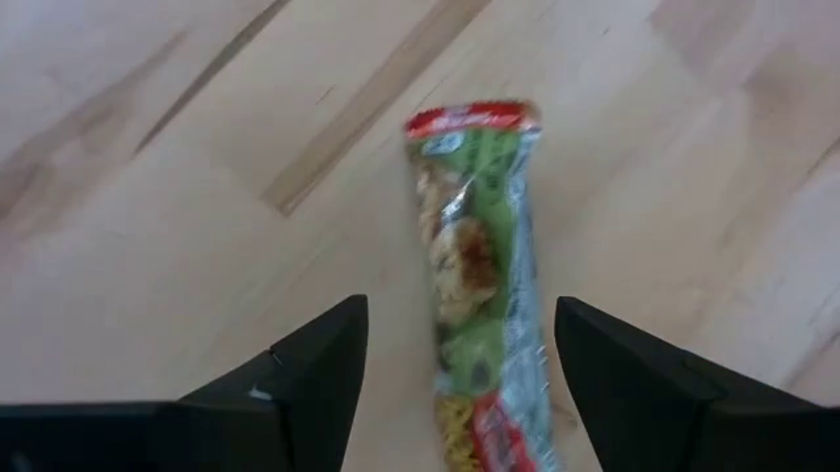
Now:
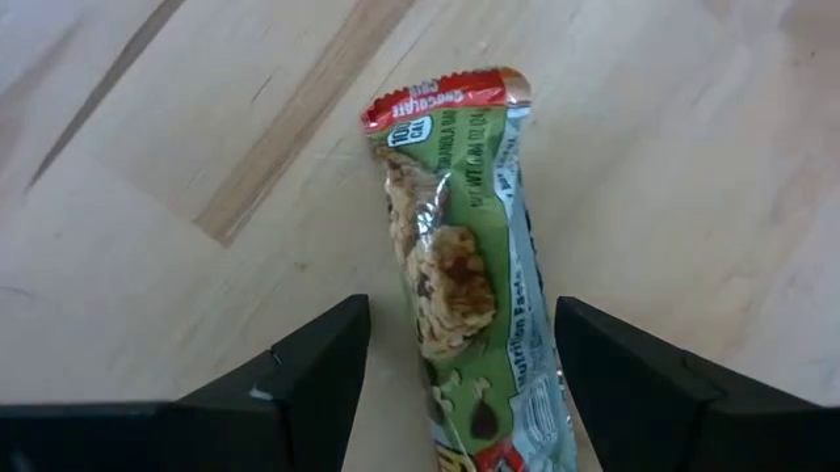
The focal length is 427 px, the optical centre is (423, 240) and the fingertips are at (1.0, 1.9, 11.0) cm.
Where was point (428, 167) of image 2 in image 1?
[457, 171]
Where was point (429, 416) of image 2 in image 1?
[438, 365]
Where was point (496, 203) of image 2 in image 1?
[508, 203]
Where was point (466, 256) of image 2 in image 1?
[480, 242]
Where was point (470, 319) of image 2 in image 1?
[479, 291]
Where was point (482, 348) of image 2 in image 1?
[484, 316]
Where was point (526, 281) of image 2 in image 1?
[523, 267]
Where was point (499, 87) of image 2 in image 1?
[518, 115]
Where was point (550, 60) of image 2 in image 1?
[560, 94]
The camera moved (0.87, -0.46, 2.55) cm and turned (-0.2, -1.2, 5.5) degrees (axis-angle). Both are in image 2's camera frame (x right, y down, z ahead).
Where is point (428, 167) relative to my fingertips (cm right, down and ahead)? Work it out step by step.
Same point in image 1: (457, 171)
Lens distortion: small
Corrected for the turn = (457, 171) rotated by (0.2, 1.2, -5.5) degrees = (459, 166)
Disparity in x = 459 - 428 = 31 px
Pixels from centre = 459 - 423 = 36 px
Depth = (focal length * move right - pixels from centre * move ahead) / disparity = (427 * 0.87 - 36 * 2.55) / 31 = (371.49 - 91.8) / 31 = 279.69 / 31 = 9.0 cm
Right of the camera = (x - centre x) * depth / focal length = (428 - 423) * 9.0 / 427 = 0.1 cm
Down from the camera = (y - centre y) * depth / focal length = (167 - 240) * 9.0 / 427 = -1.5 cm
Offset = (right, down, depth) - fingertips = (0.1, -1.5, 9.0) - (1.0, 1.9, 11.0) = (-0.9, -3.4, -2.0) cm
Between the fingers? no
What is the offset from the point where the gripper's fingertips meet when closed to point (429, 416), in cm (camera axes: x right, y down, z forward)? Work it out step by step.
Same point in image 1: (438, 365)
Lens distortion: small
Corrected for the turn = (438, 365) rotated by (0.2, 1.2, -5.5) degrees = (459, 361)
Disparity in y = 361 - 416 = -55 px
Pixels from centre = 361 - 240 = 121 px
Depth = (focal length * move down - pixels from centre * move ahead) / disparity = (427 * (-0.46) - 121 * 2.55) / (-55) = (-196.42 - 308.55) / (-55) = -504.97 / (-55) = 9.2 cm
Right of the camera = (x - centre x) * depth / focal length = (429 - 423) * 9.2 / 427 = 0.1 cm
Down from the camera = (y - centre y) * depth / focal length = (416 - 240) * 9.2 / 427 = 3.8 cm
Offset = (right, down, depth) - fingertips = (0.1, 3.8, 9.2) - (1.0, 1.9, 11.0) = (-0.9, 1.9, -1.8) cm
Between the fingers? maybe
